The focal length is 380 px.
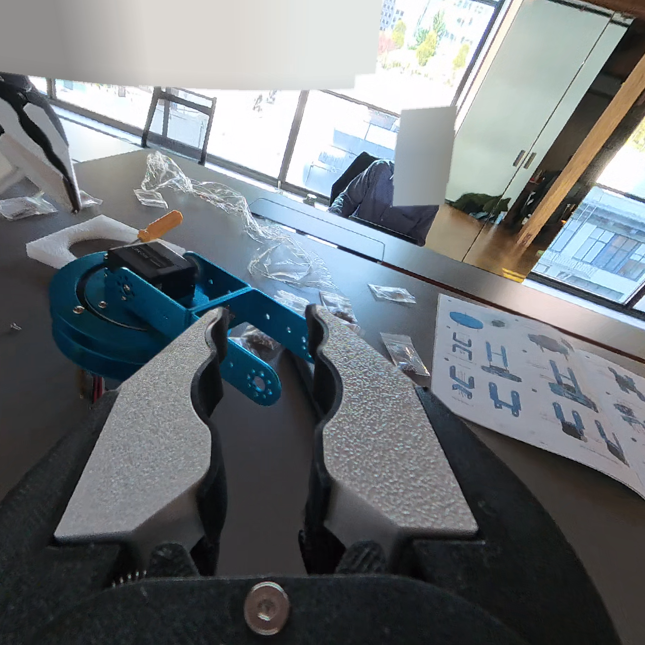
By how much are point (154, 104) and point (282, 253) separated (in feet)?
8.421

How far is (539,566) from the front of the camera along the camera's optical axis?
61 millimetres

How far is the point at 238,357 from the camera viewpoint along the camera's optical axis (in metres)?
0.187

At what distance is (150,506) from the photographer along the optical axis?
0.062 meters

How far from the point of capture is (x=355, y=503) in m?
0.067

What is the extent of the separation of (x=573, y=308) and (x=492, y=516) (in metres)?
0.835

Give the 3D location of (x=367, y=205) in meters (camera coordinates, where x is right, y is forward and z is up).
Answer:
(0.231, 2.280, 0.664)

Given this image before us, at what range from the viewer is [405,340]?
0.470 meters

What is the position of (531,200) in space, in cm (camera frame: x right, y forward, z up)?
(142.8, 294.8, 84.1)

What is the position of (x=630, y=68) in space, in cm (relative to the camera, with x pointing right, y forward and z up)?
(174.6, 256.1, 145.8)

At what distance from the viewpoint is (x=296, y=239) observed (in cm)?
62.0

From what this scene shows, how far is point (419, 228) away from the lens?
229.1 centimetres

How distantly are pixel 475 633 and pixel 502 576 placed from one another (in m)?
0.013

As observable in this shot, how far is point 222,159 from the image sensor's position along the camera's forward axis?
3669 millimetres

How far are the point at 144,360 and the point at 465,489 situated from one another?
7.53 inches

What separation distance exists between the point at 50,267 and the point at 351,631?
0.423 meters

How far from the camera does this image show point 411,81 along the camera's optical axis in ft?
10.599
